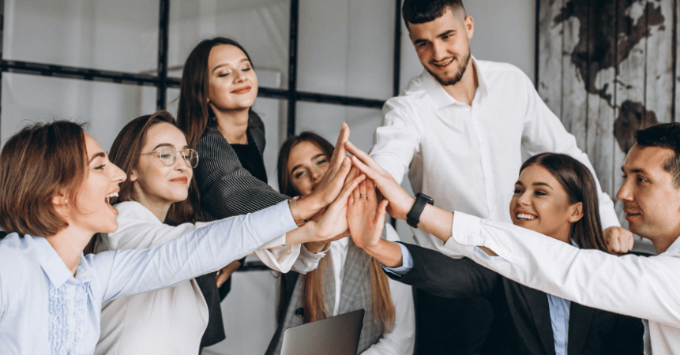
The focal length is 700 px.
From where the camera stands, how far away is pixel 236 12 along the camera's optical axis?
393cm

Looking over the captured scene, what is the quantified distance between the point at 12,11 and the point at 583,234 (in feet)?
8.68

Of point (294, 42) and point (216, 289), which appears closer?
point (216, 289)

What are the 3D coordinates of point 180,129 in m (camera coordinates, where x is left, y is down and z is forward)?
(0.51, -0.15, 2.23)

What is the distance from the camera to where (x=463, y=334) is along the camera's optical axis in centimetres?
237

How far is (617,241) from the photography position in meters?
2.25

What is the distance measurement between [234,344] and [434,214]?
2.48 metres

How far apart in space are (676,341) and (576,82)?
226 centimetres

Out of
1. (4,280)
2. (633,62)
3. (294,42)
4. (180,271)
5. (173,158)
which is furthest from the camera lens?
(294,42)

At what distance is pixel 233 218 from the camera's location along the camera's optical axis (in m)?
1.75

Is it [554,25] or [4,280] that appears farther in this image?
[554,25]

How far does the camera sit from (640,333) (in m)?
1.96

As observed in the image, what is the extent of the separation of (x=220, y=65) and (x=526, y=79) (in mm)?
1196

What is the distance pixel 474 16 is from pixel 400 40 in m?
0.58

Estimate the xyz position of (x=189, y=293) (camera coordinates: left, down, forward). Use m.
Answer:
(0.41, 0.32, 1.89)

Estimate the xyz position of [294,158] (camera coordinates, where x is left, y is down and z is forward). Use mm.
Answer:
(166, -71, 2557)

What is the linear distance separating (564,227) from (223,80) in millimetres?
1211

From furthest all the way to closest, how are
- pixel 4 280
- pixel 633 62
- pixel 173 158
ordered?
pixel 633 62 → pixel 173 158 → pixel 4 280

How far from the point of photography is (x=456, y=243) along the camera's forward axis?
164 centimetres

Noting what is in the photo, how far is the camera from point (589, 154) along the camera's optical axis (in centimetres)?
359

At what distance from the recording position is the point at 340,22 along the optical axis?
436cm

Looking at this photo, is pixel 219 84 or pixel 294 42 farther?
pixel 294 42

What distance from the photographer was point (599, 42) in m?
3.55
